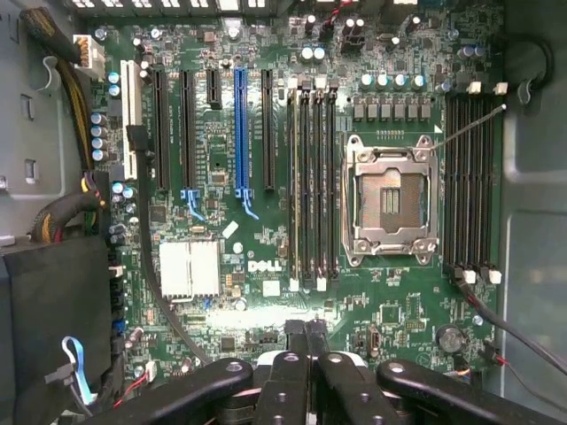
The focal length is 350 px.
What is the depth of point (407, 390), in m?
0.093
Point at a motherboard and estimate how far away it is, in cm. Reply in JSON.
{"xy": [310, 201], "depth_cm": 27.3}
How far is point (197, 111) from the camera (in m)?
0.269
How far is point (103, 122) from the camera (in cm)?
26.3
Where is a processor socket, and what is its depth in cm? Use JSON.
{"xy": [391, 183], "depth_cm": 27.3}
